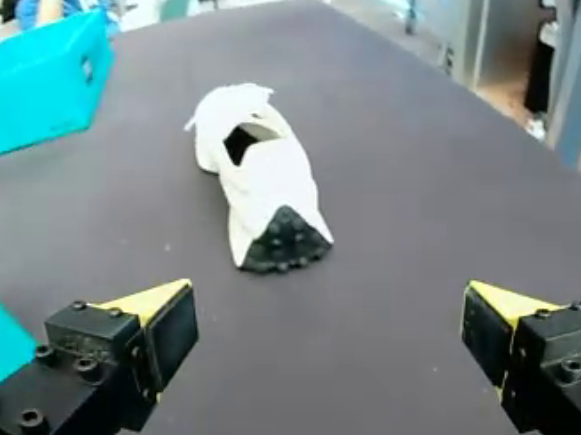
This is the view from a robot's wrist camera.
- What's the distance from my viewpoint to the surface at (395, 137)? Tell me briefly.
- 48.4 centimetres or so.
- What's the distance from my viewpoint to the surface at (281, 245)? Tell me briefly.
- 31.2 centimetres or so.
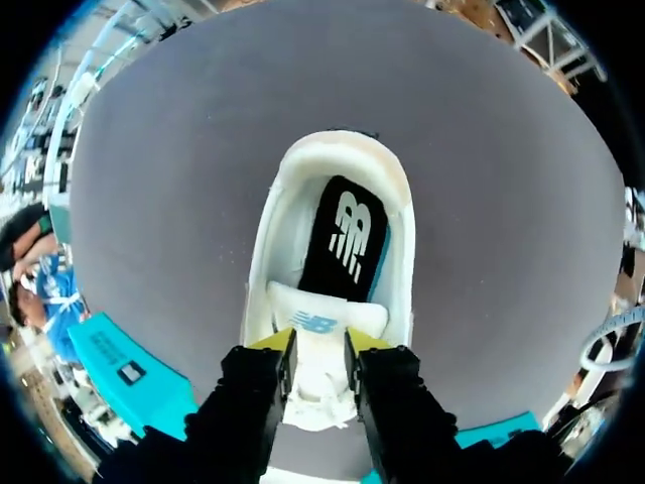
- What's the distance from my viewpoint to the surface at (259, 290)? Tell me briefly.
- 11.4 centimetres or so.
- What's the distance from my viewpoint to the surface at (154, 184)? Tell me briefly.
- 21.5 centimetres or so.
